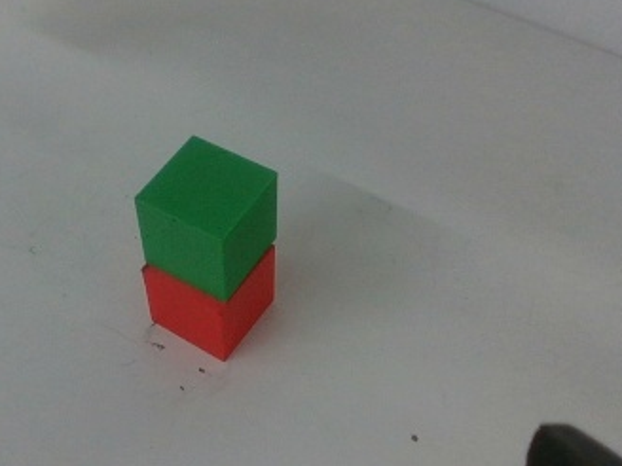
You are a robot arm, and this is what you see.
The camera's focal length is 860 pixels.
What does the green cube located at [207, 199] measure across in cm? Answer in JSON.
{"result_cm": 6.8}

